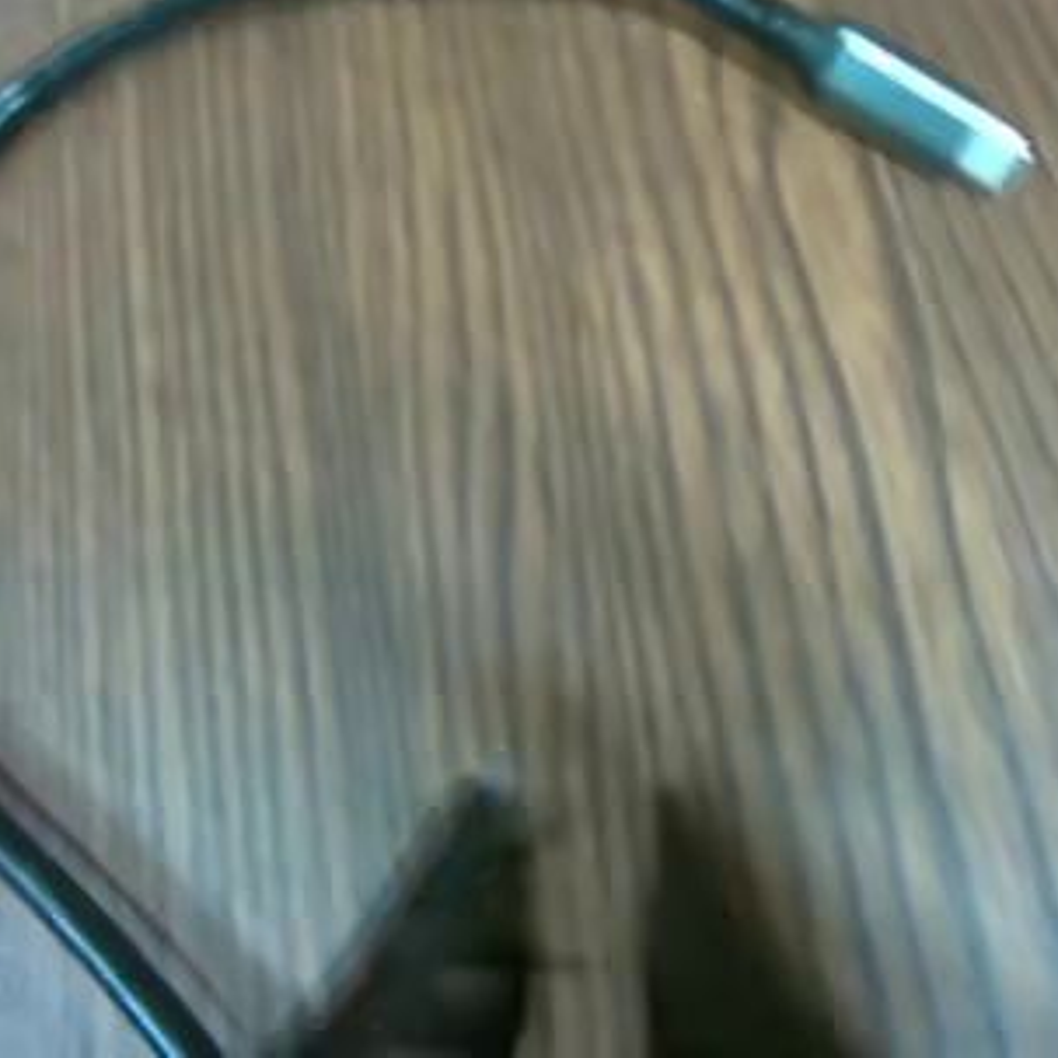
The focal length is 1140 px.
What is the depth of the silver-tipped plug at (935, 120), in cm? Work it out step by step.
Actual span: about 3.2 cm
Opposite edges: (821, 57), (1028, 172)
Span in pixels = sqrt((1028 - 821)^2 + (172 - 57)^2) = 237 px
Depth = focal length * actual span / span in pixels = 1140 * 3.2 / 237 = 15.4 cm
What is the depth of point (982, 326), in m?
0.146
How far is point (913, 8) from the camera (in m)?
0.161
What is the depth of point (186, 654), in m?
0.135
